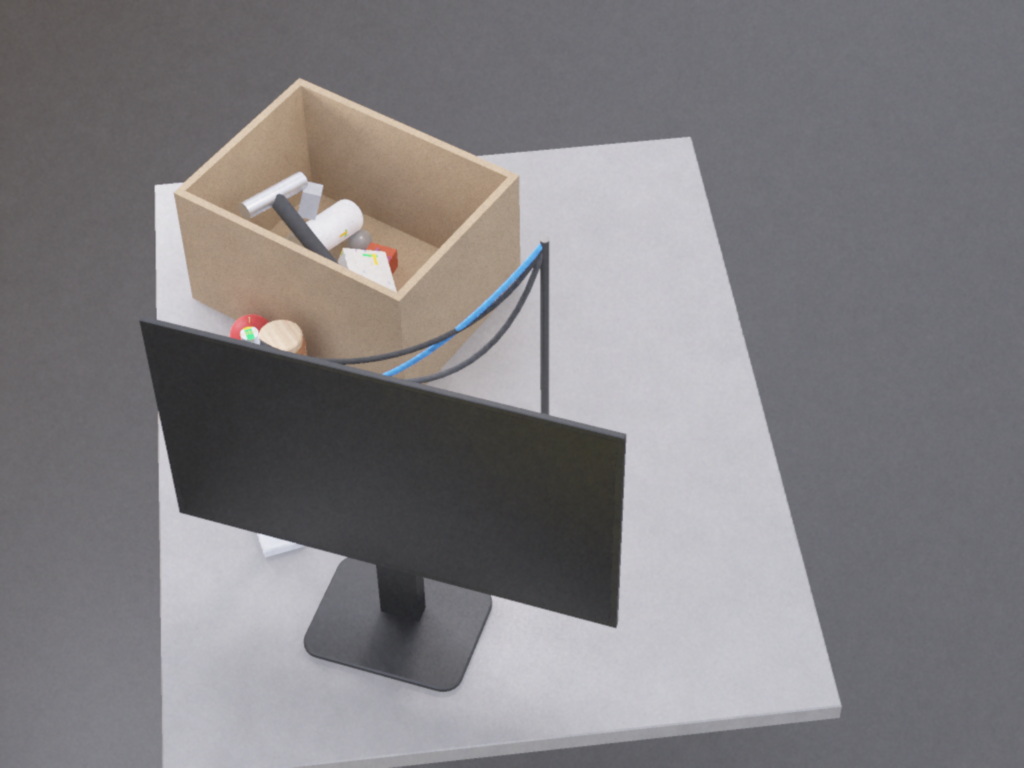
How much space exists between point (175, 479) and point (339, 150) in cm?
73.8

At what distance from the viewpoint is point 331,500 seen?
8.669 ft

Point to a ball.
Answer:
[359, 240]

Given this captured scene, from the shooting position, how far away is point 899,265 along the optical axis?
4.36 metres

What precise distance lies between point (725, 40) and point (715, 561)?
223.9cm

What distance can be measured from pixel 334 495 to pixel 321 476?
0.115 ft

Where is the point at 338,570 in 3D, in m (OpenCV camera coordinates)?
(-0.235, 0.252, 2.857)

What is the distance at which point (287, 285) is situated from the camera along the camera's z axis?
3.04 meters

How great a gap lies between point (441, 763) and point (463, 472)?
120.6 centimetres

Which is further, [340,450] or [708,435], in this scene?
[708,435]

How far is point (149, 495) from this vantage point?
398.2 centimetres

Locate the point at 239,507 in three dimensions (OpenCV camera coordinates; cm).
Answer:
(-35.1, 15.9, 272.1)

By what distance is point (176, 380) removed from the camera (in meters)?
2.56

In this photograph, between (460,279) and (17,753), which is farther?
(17,753)

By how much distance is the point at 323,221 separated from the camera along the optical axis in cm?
316.6

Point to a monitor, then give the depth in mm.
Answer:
(393, 496), 2593 mm

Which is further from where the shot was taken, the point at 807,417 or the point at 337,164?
the point at 807,417

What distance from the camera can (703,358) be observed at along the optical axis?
122.80 inches

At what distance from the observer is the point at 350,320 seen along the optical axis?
3001 mm
